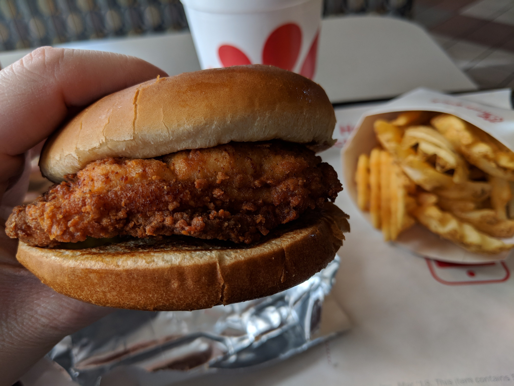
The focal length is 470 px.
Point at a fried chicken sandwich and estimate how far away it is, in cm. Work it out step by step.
Location: (186, 194)
Edges: (8, 235), (332, 142)
Size in the image = √((332 − 8)² + (235 − 142)²) = 337 px
Real size ≈ 11.8 cm
Depth = focal length × real size / size in the image = 470 × 11.8 / 337 = 16.5 cm
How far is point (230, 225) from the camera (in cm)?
16.6
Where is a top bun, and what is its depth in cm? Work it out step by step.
Location: (194, 118)
Edges: (47, 140), (327, 97)
Size in the image = √((327 − 47)² + (140 − 97)²) = 283 px
Real size ≈ 9.6 cm
Depth = focal length × real size / size in the image = 470 × 9.6 / 283 = 15.9 cm
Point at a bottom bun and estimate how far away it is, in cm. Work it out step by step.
Location: (191, 267)
Edges: (32, 272), (338, 249)
Size in the image = √((338 − 32)² + (272 − 249)²) = 307 px
Real size ≈ 10.4 cm
Depth = focal length × real size / size in the image = 470 × 10.4 / 307 = 15.9 cm
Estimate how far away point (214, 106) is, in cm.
15.2
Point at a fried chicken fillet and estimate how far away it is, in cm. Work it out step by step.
Location: (181, 196)
Edges: (8, 219), (335, 176)
Size in the image = √((335 − 8)² + (219 − 176)²) = 330 px
Real size ≈ 11.6 cm
Depth = focal length × real size / size in the image = 470 × 11.6 / 330 = 16.5 cm
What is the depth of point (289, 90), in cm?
16.2
